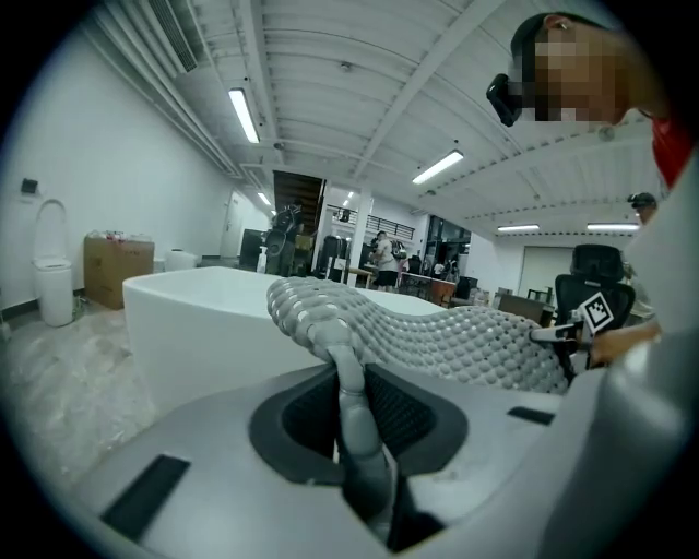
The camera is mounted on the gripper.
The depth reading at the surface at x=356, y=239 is 3.67 m.
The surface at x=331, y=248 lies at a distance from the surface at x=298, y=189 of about 1.91 m.
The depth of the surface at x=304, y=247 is 3.30 m.
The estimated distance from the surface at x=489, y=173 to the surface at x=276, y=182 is 4.61 m.
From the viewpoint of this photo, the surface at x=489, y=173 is 2.00 m away.
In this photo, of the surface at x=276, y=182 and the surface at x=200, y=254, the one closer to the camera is the surface at x=200, y=254.
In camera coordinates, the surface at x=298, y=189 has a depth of 3.91 m.
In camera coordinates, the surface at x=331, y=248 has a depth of 3.71 m.
